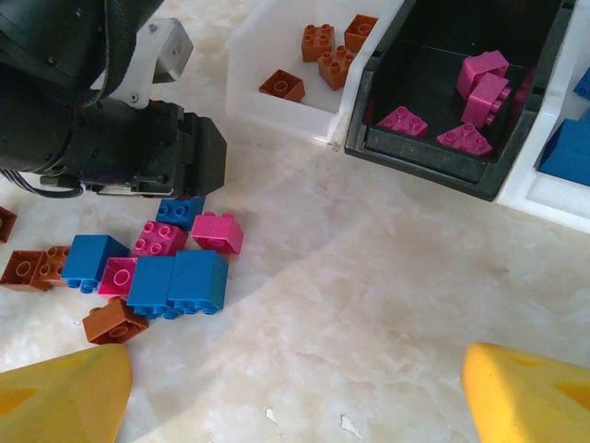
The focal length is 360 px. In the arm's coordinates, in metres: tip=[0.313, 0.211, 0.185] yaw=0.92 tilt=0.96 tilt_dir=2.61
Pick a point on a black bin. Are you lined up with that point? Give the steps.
Black bin: at (415, 159)
Spot straight below the gripper: (340, 400)
Offset right in the picture: about 0.071 m
Offset up in the picture: about 0.165 m
Picture right, in the arm's axes = (cos(yaw), sin(yaw)) = (cos(0.92), sin(0.92)) = (0.606, 0.796)
Picture up, in the arm's axes = (-sin(yaw), cos(yaw)) = (-0.796, 0.606)
Move = offset right * picture right + offset up * picture up = 0.071 * (0.606, 0.796) + 0.165 * (-0.796, 0.606) = (-0.088, 0.157) m
Goal = tip + move = (0.313, 0.211) + (-0.088, 0.157) = (0.225, 0.368) m
Distance to move = sqrt((-0.088)^2 + 0.157^2) = 0.180 m
Lined up (within 0.02 m)? 0.180 >= 0.02, so no
